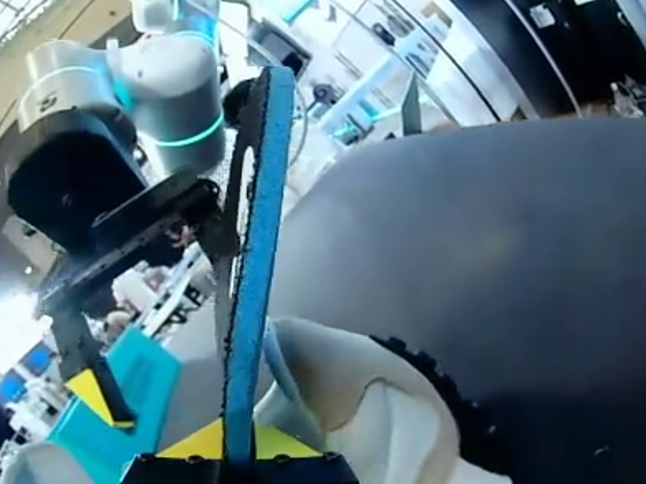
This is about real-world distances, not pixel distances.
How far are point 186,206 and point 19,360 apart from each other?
657.1cm

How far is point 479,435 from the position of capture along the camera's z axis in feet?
0.465

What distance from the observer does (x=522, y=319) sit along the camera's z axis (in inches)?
7.06

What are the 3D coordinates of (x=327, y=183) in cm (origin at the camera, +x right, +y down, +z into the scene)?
(1.3, -14.4, 85.8)

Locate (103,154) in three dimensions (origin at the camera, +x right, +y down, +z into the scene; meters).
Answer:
(-0.111, -0.050, 0.154)

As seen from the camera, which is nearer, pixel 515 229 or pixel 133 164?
pixel 133 164

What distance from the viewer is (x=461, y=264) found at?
26.2 centimetres

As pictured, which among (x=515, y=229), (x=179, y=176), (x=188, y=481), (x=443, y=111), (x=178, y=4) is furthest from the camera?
(x=443, y=111)

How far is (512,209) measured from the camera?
256mm

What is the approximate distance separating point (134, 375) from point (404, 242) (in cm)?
49.9

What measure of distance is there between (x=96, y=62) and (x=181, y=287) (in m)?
2.225

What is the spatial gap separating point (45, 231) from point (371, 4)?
3.781 metres

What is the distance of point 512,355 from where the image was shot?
0.167 metres

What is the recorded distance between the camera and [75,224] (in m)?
0.166

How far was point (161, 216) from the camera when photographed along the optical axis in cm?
18.7

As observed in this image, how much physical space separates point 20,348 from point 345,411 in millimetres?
6729

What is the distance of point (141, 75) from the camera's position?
0.882 ft

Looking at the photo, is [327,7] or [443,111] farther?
[327,7]

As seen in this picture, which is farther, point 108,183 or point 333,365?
point 108,183

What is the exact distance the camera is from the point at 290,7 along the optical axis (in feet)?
3.613

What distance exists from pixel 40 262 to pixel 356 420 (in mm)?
6879

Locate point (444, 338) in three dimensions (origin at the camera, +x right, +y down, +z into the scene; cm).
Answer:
(8.3, 6.1, 21.8)

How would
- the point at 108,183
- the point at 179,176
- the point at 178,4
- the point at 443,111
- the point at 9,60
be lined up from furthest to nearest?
the point at 9,60 → the point at 443,111 → the point at 178,4 → the point at 179,176 → the point at 108,183
